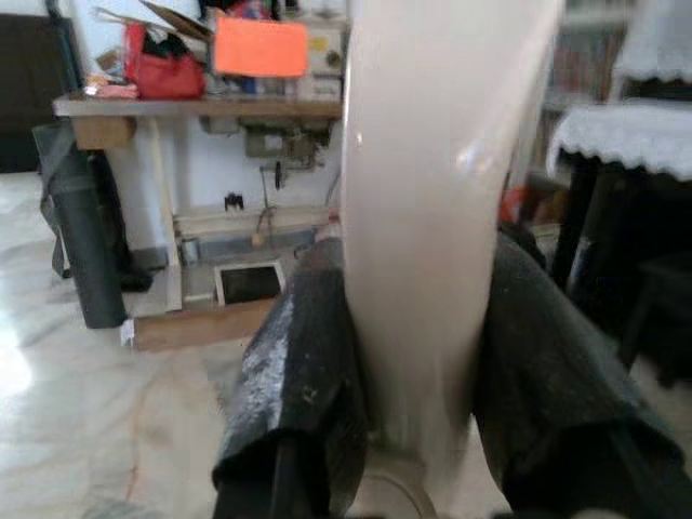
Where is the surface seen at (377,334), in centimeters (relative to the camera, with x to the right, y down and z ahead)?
(0.4, 1.2, 6.2)

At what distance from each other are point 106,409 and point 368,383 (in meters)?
1.198

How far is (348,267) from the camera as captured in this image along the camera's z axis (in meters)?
0.063

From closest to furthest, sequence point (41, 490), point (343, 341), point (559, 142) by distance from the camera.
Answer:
point (343, 341) < point (41, 490) < point (559, 142)

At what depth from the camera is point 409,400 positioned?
0.215 feet

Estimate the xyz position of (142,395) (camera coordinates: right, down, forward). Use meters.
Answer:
(-0.527, 0.362, 1.089)

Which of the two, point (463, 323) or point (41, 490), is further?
point (41, 490)

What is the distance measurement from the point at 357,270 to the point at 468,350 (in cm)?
2.0

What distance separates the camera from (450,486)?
0.075 metres

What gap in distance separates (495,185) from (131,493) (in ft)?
3.474

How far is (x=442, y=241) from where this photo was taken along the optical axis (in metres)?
0.056

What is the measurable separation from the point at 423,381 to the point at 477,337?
0.010 m

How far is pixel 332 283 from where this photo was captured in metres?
0.067

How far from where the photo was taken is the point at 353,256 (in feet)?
0.200

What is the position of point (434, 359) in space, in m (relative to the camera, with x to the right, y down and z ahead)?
(0.012, 0.015, 0.062)

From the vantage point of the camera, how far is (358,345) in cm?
6.5

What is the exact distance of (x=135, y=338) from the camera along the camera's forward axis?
120.9 cm

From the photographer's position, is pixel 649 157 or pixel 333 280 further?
pixel 649 157

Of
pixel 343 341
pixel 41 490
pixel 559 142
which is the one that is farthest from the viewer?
pixel 559 142

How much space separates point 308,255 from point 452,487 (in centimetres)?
4.7

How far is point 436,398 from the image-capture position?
0.065m

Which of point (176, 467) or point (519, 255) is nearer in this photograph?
point (519, 255)

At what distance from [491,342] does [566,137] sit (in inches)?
49.38
